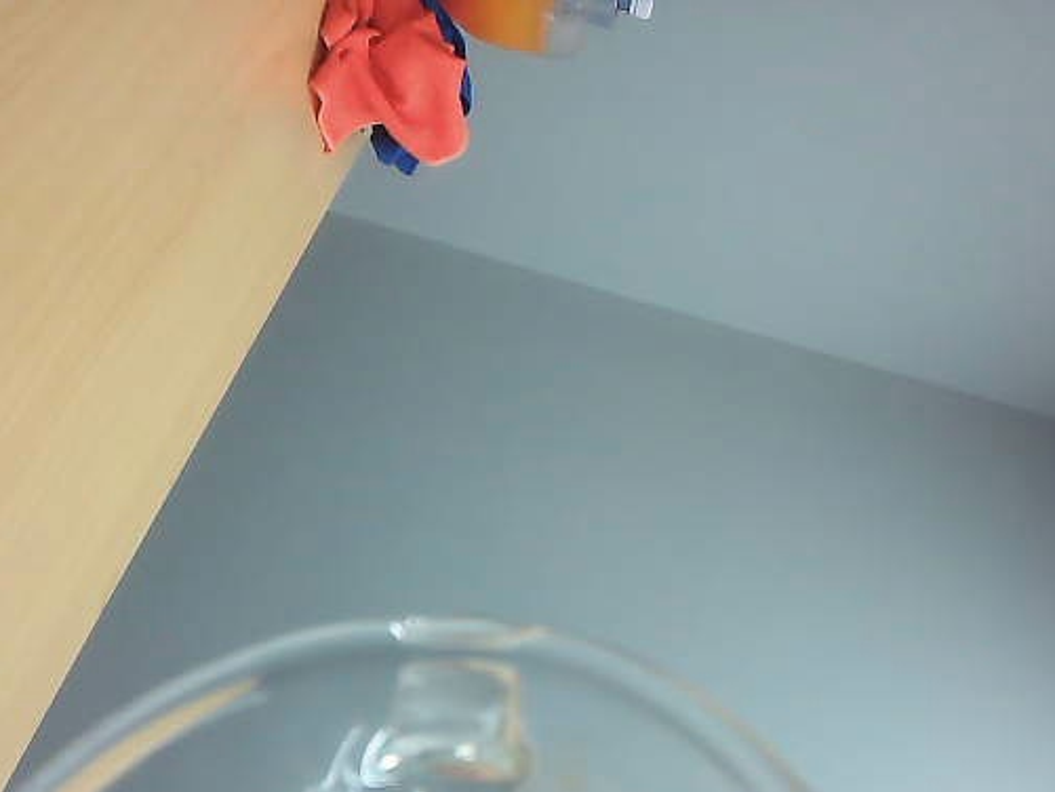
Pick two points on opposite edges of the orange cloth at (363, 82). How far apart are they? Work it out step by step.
Physical size ≈ 12.2 cm
Edge pixels: (310, 82), (460, 82)
Apparent size = 460 - 310 = 150 px
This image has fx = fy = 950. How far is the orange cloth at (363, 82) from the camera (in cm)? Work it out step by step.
Distance from the camera = focal length * physical size / apparent size = 950 * 12.2 / 150 = 77.3 cm
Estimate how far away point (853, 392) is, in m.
2.374
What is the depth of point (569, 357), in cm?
231.1
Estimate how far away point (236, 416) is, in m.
2.077
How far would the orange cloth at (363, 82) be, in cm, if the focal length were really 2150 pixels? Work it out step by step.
Distance from the camera = focal length * physical size / apparent size = 2150 * 12.2 / 150 = 174.9 cm
